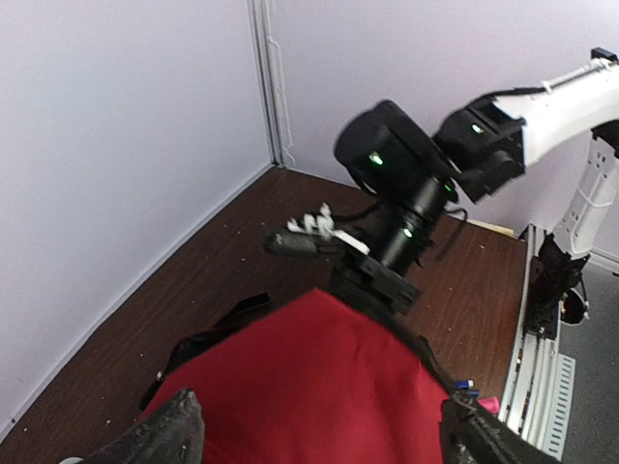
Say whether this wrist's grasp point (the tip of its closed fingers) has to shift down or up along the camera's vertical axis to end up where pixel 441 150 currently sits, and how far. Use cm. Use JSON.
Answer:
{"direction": "up", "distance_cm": 14.2}

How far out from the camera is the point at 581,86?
226 mm

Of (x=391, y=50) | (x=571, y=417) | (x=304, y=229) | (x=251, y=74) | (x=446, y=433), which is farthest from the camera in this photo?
(x=251, y=74)

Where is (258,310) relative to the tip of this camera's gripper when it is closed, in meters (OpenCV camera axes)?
(-0.106, 0.070, 0.475)

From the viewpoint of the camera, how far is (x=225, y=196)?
2.705 ft

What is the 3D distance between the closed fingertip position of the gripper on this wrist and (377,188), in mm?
209

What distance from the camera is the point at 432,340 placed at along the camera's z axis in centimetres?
50.1

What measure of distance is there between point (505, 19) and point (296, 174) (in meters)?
0.642

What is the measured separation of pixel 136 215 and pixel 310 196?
41.4 cm

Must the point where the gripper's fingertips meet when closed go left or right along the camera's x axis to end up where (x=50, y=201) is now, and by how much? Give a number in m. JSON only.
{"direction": "left", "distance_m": 0.461}

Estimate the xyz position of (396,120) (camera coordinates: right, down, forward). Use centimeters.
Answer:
(6.1, -9.5, 23.7)

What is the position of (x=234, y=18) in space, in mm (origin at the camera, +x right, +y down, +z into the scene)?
(-199, -536, 639)

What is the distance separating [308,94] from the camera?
786 mm

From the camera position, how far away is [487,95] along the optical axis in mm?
278

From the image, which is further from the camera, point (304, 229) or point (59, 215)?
point (59, 215)

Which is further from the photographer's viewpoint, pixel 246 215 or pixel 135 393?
pixel 246 215

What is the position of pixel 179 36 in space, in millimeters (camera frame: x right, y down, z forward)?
(-286, -426, 540)

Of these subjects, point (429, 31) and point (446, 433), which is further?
point (429, 31)

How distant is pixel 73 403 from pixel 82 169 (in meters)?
0.425

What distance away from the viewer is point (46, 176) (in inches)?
16.18

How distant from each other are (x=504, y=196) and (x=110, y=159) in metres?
0.852

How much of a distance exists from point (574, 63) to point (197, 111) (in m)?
0.789

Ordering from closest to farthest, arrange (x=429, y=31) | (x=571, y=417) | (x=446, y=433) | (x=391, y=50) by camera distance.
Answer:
(x=446, y=433) < (x=571, y=417) < (x=429, y=31) < (x=391, y=50)

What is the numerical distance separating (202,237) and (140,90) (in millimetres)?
355

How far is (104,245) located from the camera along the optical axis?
1.813ft

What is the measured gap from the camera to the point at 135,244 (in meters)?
0.621

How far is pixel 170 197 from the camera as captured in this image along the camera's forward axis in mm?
672
